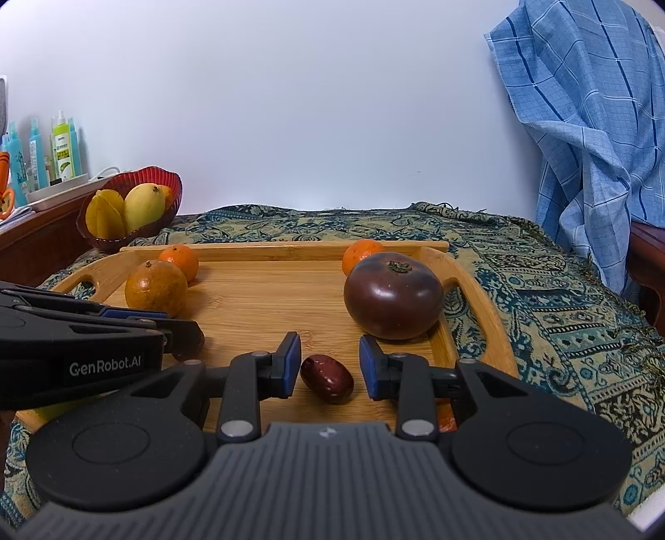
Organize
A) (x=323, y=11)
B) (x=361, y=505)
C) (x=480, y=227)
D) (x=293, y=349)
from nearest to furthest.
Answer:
(x=361, y=505), (x=293, y=349), (x=480, y=227), (x=323, y=11)

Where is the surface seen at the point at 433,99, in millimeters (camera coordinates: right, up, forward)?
(212, 337, 543)

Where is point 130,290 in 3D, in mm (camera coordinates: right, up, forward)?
(-150, -19, 199)

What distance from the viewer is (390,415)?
0.466ft

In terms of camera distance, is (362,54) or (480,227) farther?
(362,54)

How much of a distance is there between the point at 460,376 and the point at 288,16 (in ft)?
2.283

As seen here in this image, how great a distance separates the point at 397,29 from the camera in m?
0.485

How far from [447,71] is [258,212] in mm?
478

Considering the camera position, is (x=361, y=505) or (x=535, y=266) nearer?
(x=361, y=505)

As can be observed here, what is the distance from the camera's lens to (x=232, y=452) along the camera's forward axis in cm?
4.8

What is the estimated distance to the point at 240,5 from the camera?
0.476 meters

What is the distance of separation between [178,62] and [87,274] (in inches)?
22.30

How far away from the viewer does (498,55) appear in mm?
447

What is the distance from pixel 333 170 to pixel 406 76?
253 mm

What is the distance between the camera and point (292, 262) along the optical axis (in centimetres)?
30.1

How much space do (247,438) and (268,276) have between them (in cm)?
22.8

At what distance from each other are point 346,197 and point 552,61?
55.6cm

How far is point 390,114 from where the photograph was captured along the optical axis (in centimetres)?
56.5

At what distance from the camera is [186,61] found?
1.759 feet

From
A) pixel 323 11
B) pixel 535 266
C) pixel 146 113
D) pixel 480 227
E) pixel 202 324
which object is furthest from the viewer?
pixel 146 113

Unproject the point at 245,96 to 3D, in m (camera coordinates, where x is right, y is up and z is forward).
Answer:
(-0.180, 0.357, 0.569)

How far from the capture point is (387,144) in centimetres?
59.1

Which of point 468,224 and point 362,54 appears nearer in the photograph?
point 468,224
